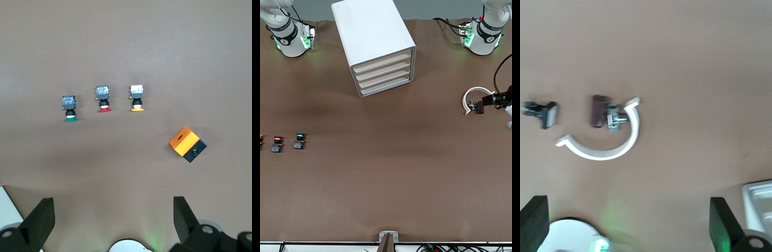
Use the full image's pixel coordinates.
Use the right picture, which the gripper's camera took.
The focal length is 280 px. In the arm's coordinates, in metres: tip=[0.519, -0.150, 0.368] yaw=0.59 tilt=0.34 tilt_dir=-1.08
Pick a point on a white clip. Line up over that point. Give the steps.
White clip: at (603, 155)
Spot straight below the gripper: (646, 57)
Error right in the picture ~ -0.098 m
Error up in the picture ~ -0.213 m
Picture right, in the arm's axes = (cos(yaw), sin(yaw)) = (cos(0.59), sin(0.59)) = (0.831, 0.556)
Picture up, in the arm's axes = (-sin(yaw), cos(yaw)) = (-0.556, 0.831)
Move = error right * picture right + error up * picture up = -0.098 * (0.831, 0.556) + (-0.213) * (-0.556, 0.831) = (0.037, -0.231) m
Goal = tip + move = (0.519, -0.150) + (0.037, -0.231) = (0.556, -0.381) m
Distance to move = sqrt(0.037**2 + (-0.231)**2) = 0.234 m
Lined up before moving (within 0.02 m)? 0.234 >= 0.02, so no
